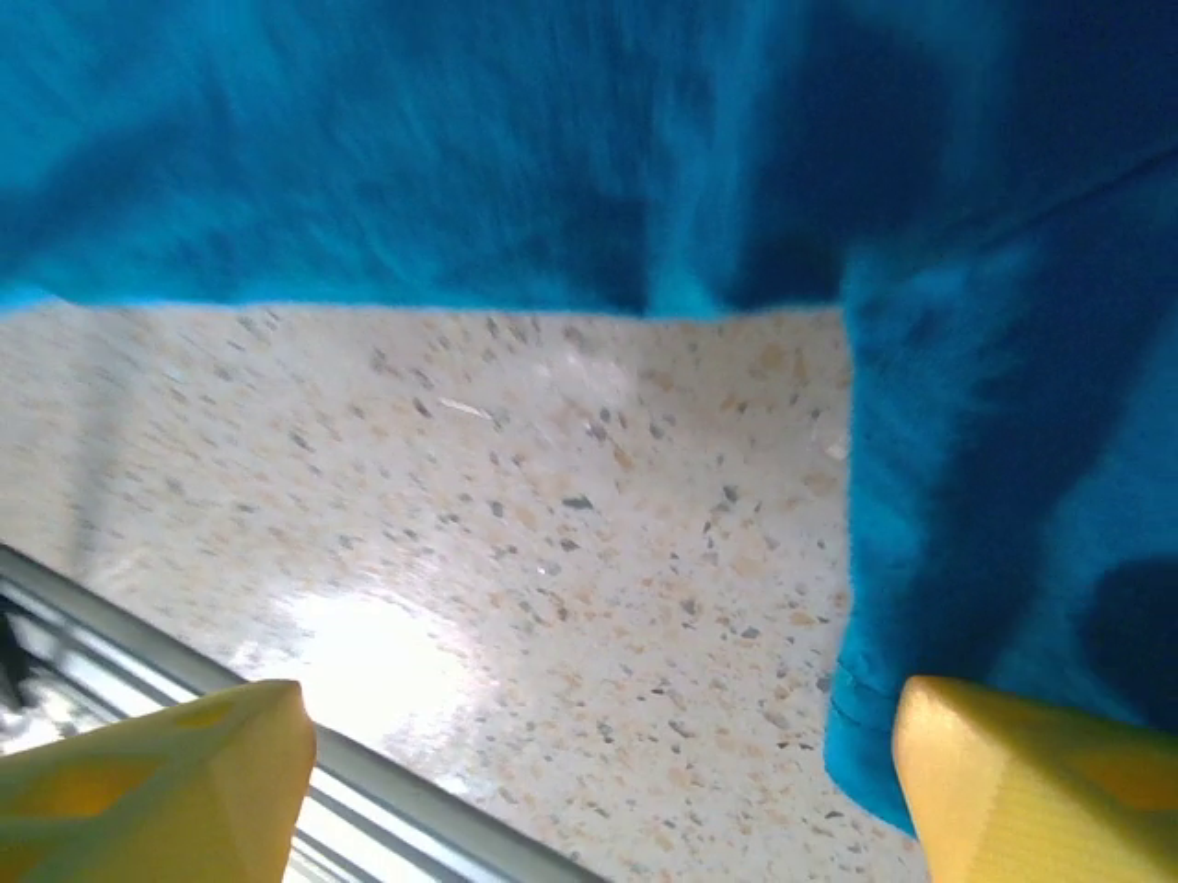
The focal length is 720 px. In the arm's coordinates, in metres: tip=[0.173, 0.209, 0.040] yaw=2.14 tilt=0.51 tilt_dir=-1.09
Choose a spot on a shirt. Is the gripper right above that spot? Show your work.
Shirt: pixel (461, 148)
Where the gripper would land: (688, 599)
Offset right in the picture ≈ -0.034 m
Offset up in the picture ≈ 0.067 m
Picture right, in the arm's axes = (cos(yaw), sin(yaw)) = (cos(2.14), sin(2.14)) = (-0.539, 0.842)
Picture up, in the arm's axes = (-sin(yaw), cos(yaw)) = (-0.842, -0.539)
Move = offset right * picture right + offset up * picture up = -0.034 * (-0.539, 0.842) + 0.067 * (-0.842, -0.539) = (-0.038, -0.065) m
Target = tip + move = (0.173, 0.209) + (-0.038, -0.065) = (0.135, 0.144) m
Length of the move = sqrt((-0.038)^2 + (-0.065)^2) = 0.075 m
Lined up (within 0.02 m)? 0.075 >= 0.02, so no
